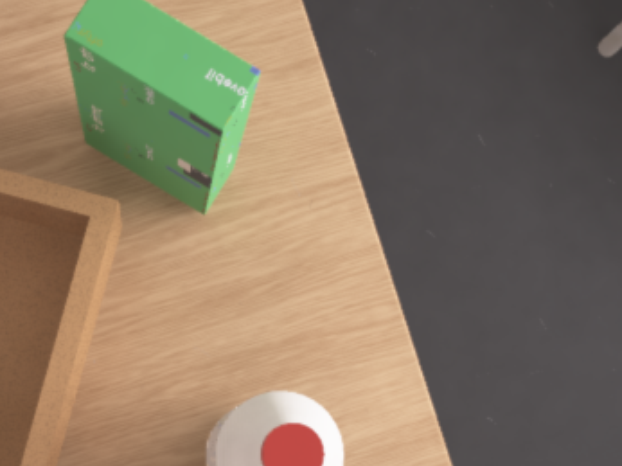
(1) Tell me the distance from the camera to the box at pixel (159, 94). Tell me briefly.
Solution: Maybe 55.3 cm.
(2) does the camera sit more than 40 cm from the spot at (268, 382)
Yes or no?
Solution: Yes
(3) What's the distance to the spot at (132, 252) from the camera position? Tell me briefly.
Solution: 72.3 cm from the camera.
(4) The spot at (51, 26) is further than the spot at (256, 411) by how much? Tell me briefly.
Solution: Around 17.3 cm deeper.
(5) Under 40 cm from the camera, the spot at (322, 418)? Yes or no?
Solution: No
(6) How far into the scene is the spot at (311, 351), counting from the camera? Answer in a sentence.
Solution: I'd estimate 72.7 cm.
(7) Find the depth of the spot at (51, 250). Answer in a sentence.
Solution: It's about 71.2 cm away.
